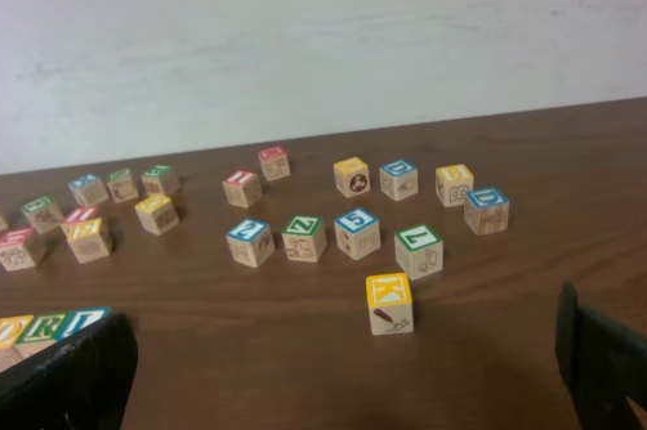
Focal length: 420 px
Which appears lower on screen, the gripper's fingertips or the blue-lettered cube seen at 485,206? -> The gripper's fingertips.
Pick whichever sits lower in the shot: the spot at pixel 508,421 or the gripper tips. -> The spot at pixel 508,421.
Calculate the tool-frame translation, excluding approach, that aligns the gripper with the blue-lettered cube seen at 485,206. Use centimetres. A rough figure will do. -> 13 centimetres to the right, 9 centimetres down.
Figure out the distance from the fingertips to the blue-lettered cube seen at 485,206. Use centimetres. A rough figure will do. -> Approximately 30 centimetres.
